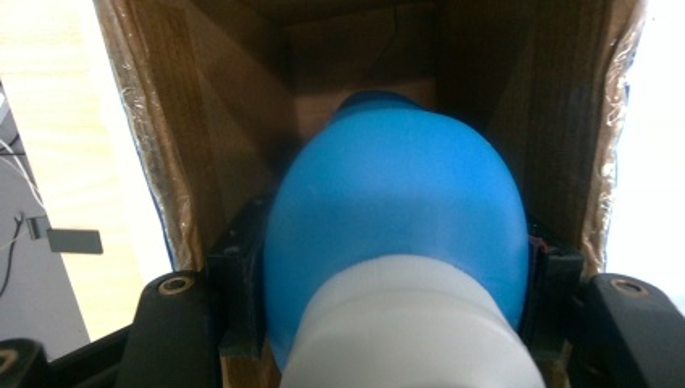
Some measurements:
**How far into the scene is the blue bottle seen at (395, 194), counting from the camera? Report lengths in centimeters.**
6.5 centimeters

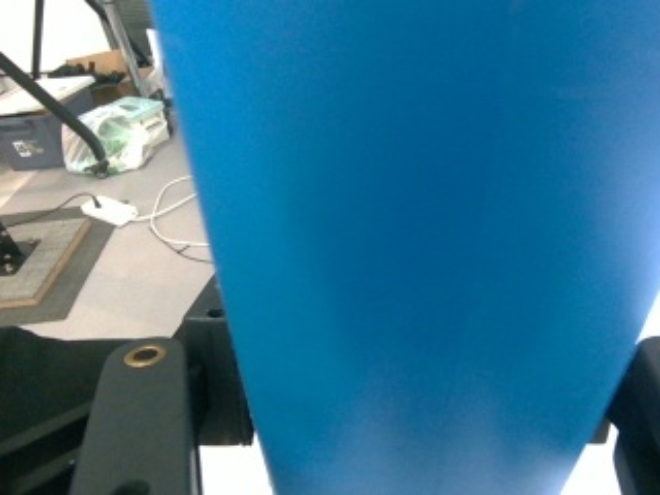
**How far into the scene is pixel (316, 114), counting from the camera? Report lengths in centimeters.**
4.0 centimeters

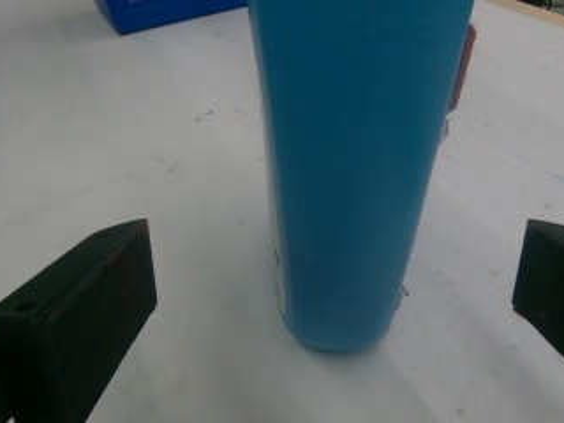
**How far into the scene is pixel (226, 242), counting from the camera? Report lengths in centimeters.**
23.3 centimeters

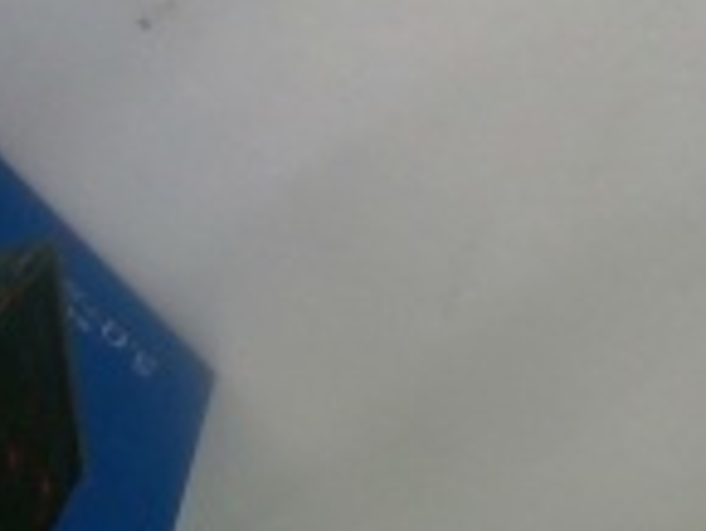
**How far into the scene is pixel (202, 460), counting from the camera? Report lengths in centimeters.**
33.7 centimeters

